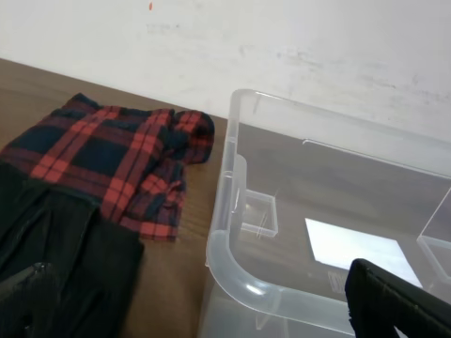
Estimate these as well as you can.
Measuring sideways from the container at pixel [344, 189], which edge of the frame, right or left, could a ruler reach in the shortest distance?
right
Which side of the image is free of the container at pixel [344, 189], right or left?
left
